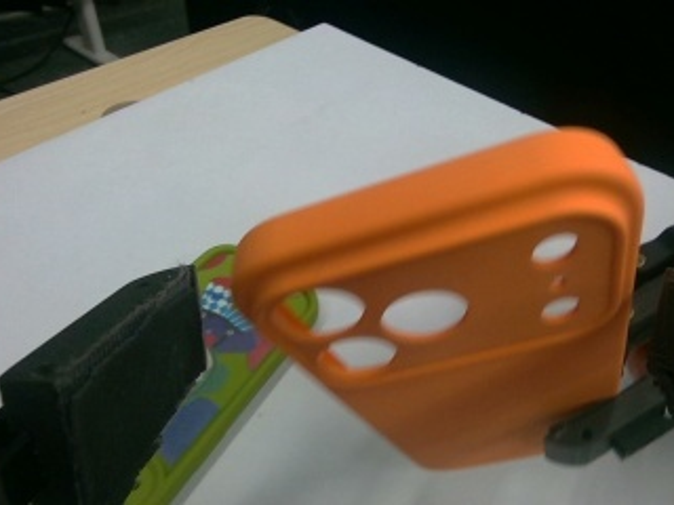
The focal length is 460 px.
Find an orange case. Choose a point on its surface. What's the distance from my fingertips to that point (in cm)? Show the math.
Where the fingertips would meet: at (424, 282), depth ≈ 11.4 cm
Orange case: at (449, 228), depth ≈ 6.9 cm
Forward = object depth − fingertip depth = 6.9 − 11.4 = -4.5 cm
Right of the fingertips ≈ 0.0 cm
Down from the fingertips ≈ -1.1 cm
Straight-line distance = √(forward² + right² + down²) = √((-4.5)² + 0.0² + (-1.1)²) = 4.6 cm
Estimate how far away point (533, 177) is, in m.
0.07
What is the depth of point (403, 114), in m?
0.42
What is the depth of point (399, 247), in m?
0.07
